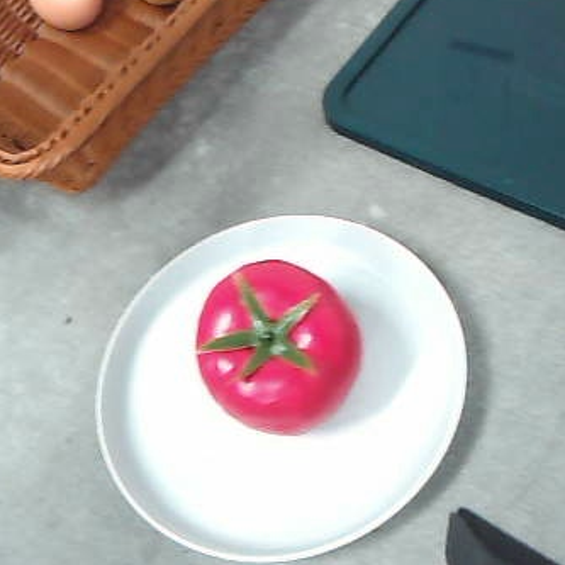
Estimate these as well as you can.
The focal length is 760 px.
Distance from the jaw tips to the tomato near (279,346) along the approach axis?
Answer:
The tomato near (279,346) is 209 mm ahead.
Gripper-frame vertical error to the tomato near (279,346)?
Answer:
The gripper should go 47 mm down.
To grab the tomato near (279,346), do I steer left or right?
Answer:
Should be right.
